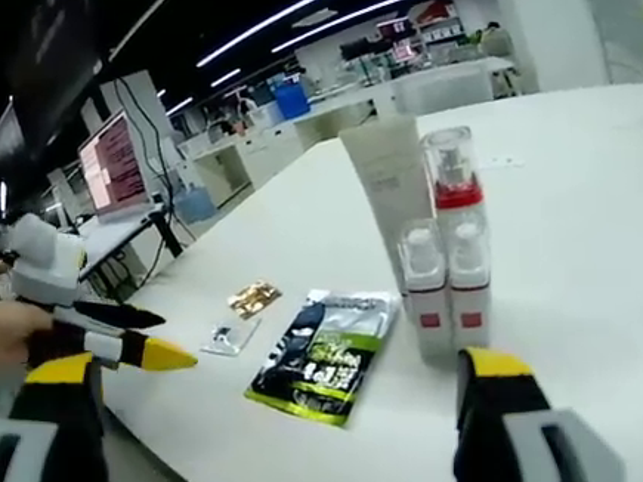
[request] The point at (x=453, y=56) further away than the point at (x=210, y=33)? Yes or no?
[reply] No.
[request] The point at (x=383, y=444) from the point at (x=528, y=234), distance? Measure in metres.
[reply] Around 0.28 m.
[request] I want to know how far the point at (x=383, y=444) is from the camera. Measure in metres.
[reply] Around 0.19 m.
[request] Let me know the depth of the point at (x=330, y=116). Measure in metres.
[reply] Around 3.25 m.
